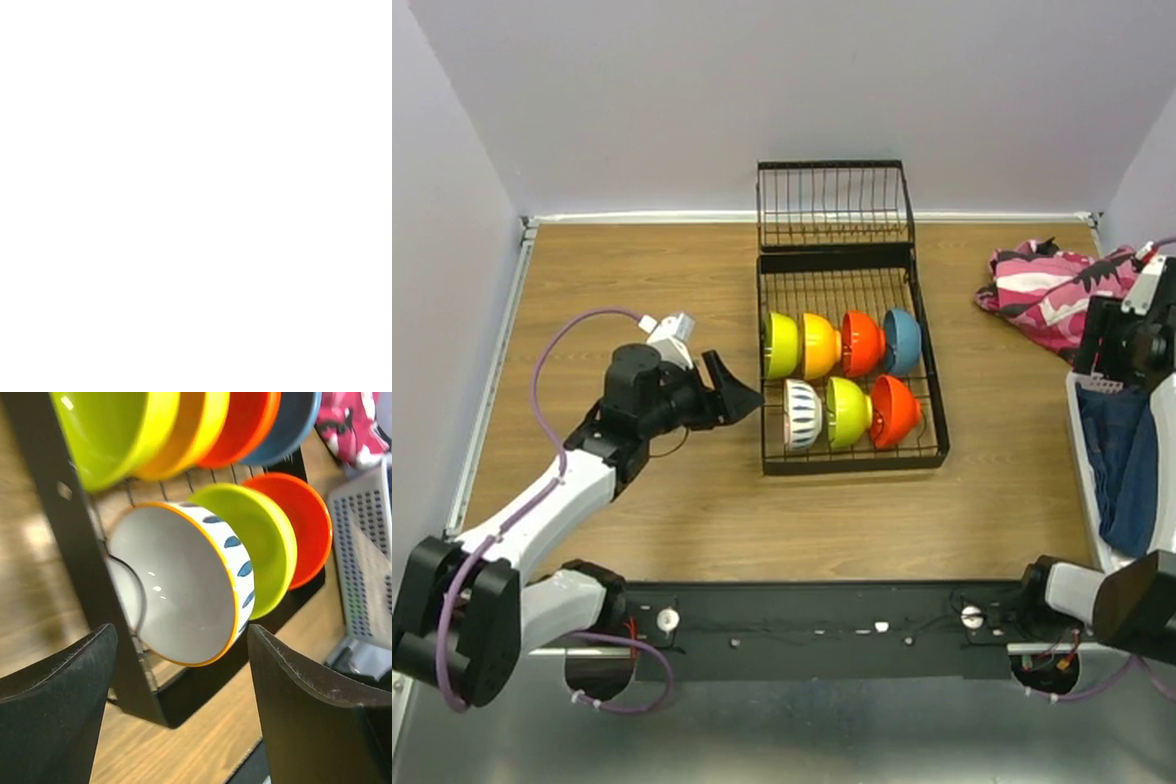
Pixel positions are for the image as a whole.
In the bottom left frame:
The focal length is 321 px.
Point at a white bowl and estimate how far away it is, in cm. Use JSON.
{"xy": [177, 592], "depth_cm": 22.0}
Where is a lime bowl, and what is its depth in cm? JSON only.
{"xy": [262, 548], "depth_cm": 24.3}
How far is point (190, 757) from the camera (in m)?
0.31
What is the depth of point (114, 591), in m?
0.17
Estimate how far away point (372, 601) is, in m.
0.54
